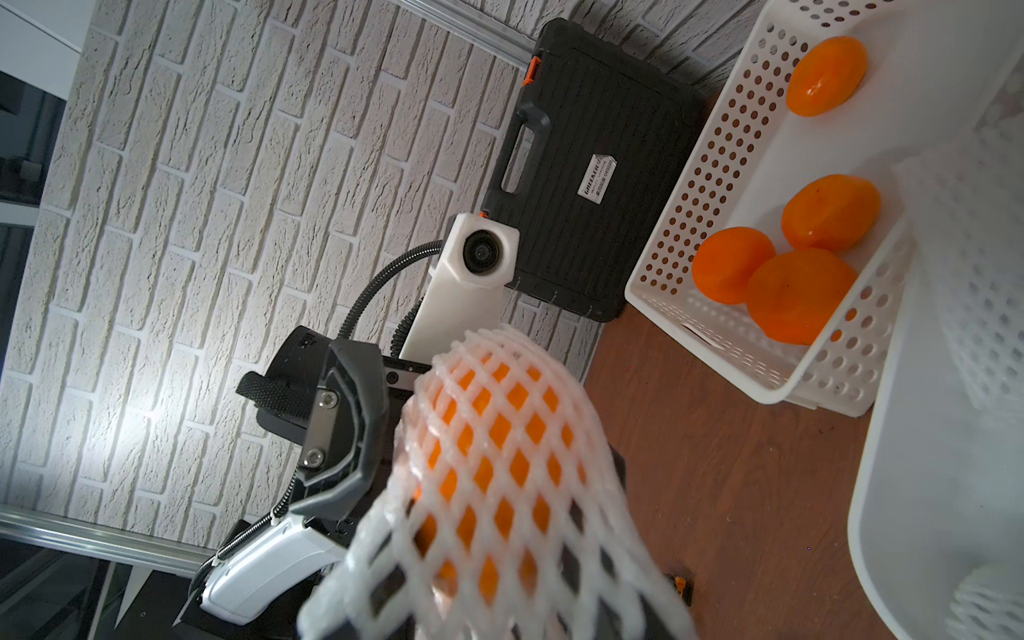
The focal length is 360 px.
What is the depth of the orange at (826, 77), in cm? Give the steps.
Actual size: about 5.4 cm
Edges: (803, 57), (849, 96)
Size in pixels = sqrt((849 - 803)^2 + (96 - 57)^2) = 60 px
Depth = focal length * actual size / size in pixels = 360 * 5.4 / 60 = 32.4 cm
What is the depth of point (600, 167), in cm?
54.9
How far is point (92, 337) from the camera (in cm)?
59.1
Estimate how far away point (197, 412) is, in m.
0.633
